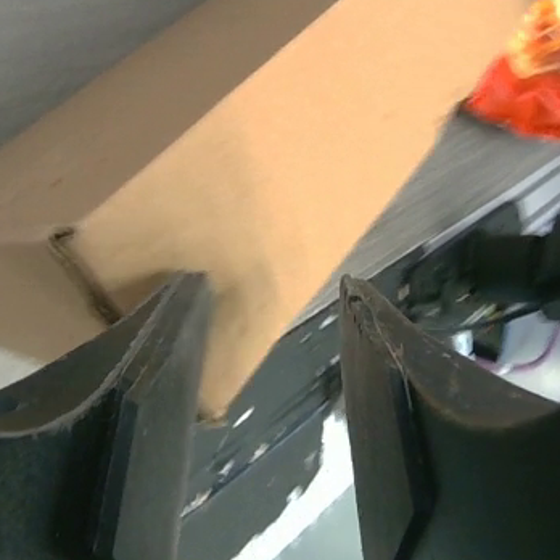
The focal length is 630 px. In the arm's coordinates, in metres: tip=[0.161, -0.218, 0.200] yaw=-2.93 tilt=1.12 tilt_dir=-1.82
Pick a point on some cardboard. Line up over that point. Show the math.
Cardboard: at (238, 152)
Where the gripper would land: (241, 286)
Error right in the picture ≈ -0.001 m
Error up in the picture ≈ 0.033 m
Picture right, in the arm's axes = (cos(yaw), sin(yaw)) = (cos(-2.93), sin(-2.93)) = (-0.978, -0.210)
Picture up, in the arm's axes = (-sin(yaw), cos(yaw)) = (0.210, -0.978)
Move = error right × picture right + error up × picture up = -0.001 × (-0.978, -0.210) + 0.033 × (0.210, -0.978) = (0.008, -0.032) m
New position = tip + move = (0.161, -0.218) + (0.008, -0.032) = (0.169, -0.250) m
Distance to move = √(0.008² + (-0.032)²) = 0.033 m
Already lined up (within 0.02 m)? 0.033 ≥ 0.02, so no
